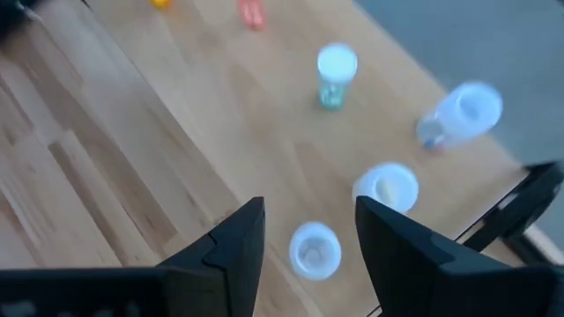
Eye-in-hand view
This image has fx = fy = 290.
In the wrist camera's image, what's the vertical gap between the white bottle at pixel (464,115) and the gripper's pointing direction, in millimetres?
up by 18 mm
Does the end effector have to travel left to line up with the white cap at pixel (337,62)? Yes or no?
no
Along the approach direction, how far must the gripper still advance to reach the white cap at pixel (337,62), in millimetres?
about 104 mm
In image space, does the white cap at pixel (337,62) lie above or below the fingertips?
above
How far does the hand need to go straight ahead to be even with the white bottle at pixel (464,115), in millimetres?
about 83 mm
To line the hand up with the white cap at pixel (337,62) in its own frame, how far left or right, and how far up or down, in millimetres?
right by 23 mm / up by 49 mm
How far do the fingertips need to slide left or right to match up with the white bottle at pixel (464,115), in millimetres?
right by 102 mm
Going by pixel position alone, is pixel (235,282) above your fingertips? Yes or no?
no
